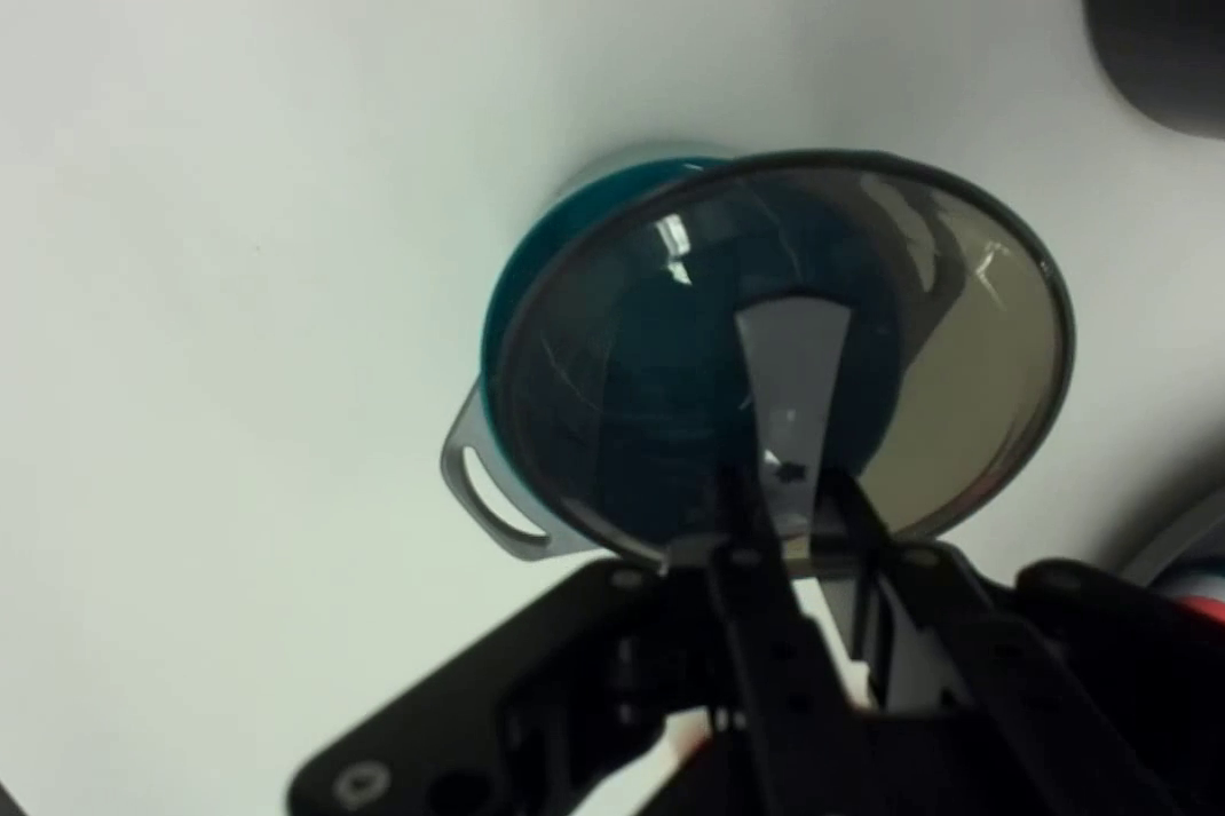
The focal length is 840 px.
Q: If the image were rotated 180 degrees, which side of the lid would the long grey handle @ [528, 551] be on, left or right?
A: right
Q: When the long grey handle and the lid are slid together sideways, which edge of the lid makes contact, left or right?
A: left
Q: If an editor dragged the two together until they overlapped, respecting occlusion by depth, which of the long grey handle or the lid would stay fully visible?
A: the lid
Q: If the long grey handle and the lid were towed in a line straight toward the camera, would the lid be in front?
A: yes
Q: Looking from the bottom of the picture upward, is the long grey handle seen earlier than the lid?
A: yes
